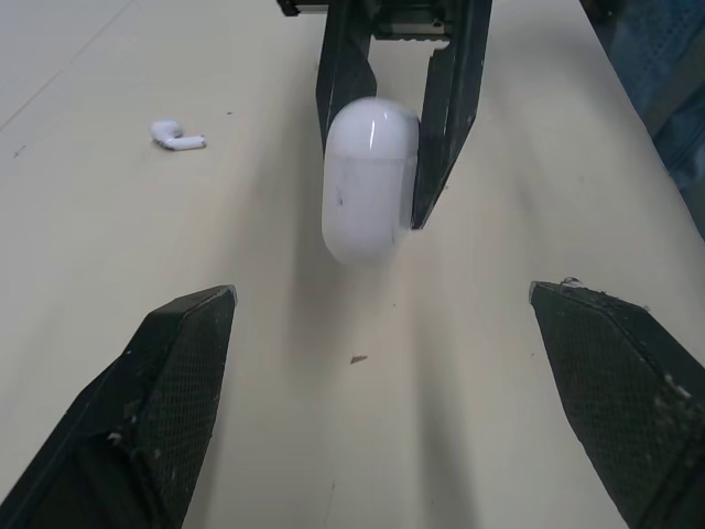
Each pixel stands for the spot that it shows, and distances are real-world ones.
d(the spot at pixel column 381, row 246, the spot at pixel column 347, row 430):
7.4 centimeters
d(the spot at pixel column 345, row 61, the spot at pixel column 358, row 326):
9.4 centimeters
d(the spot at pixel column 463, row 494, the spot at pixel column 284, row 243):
12.1 centimeters
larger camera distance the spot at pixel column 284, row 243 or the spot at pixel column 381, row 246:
the spot at pixel column 284, row 243
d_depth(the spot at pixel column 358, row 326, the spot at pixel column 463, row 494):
3.7 centimeters
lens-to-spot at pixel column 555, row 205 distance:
20.7 centimeters
